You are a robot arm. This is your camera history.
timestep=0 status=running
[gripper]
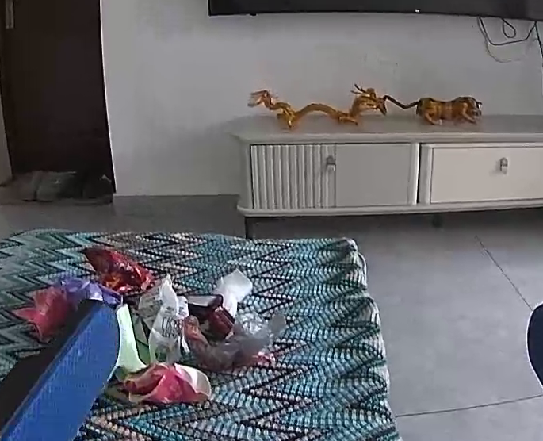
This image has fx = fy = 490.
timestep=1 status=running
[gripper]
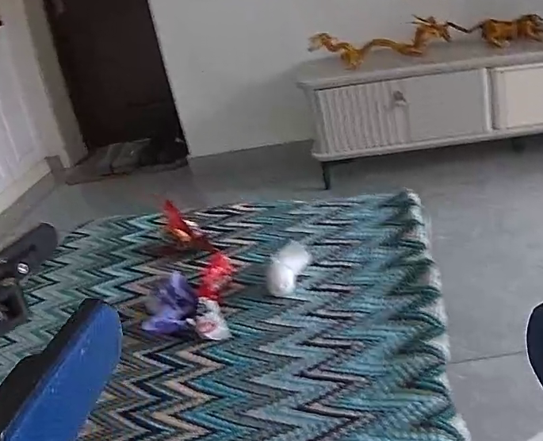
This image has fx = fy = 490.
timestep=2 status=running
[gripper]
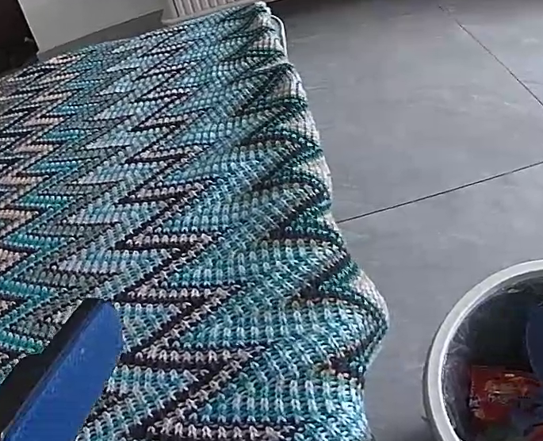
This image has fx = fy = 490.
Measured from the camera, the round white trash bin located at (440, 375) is 0.39 metres away.
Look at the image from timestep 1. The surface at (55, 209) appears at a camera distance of 2.25 metres.
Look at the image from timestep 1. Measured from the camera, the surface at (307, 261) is 0.56 metres away.
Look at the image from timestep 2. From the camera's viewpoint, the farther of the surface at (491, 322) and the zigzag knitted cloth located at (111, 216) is the surface at (491, 322).
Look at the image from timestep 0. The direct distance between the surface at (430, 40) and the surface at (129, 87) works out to 1.24 metres.
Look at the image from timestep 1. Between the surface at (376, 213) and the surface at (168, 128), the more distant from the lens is the surface at (168, 128).
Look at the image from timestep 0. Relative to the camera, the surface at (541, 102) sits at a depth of 1.81 metres.
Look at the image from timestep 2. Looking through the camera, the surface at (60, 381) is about 0.09 metres away.
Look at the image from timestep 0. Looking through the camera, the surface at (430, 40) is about 1.75 metres away.
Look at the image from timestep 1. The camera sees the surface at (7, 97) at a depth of 2.40 metres.
